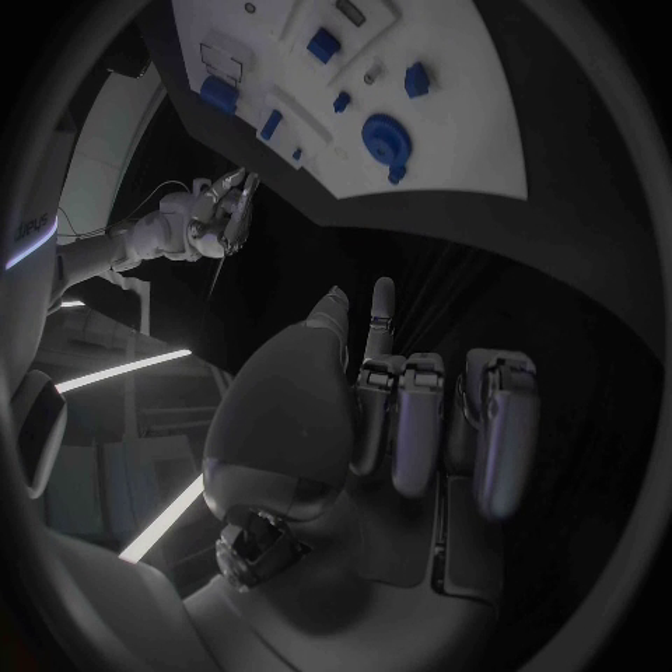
pixel x=347, y=216 distance to camera:
48cm
pixel x=374, y=161 distance to camera:
23cm
pixel x=416, y=135 distance to camera:
15cm
pixel x=315, y=136 distance to camera:
22cm
